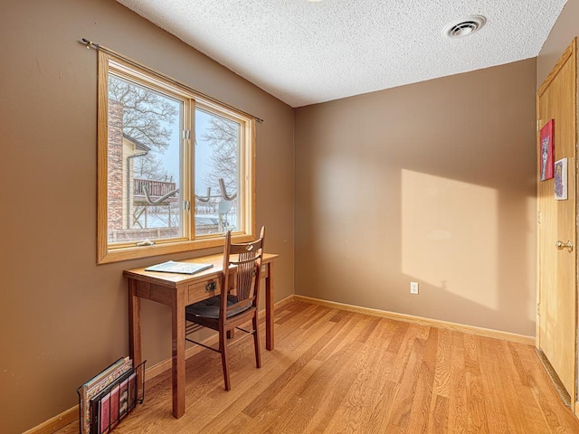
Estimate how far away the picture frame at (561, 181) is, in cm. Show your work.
Edges: (560, 159), (560, 200)
Physical size ≈ 27.0 cm
Size in the image = 200 − 159 = 41 px
Focal length ≈ 290 px
Depth = focal length × physical size ÷ size in the image = 290 × 27.0 ÷ 41 = 191.0 cm
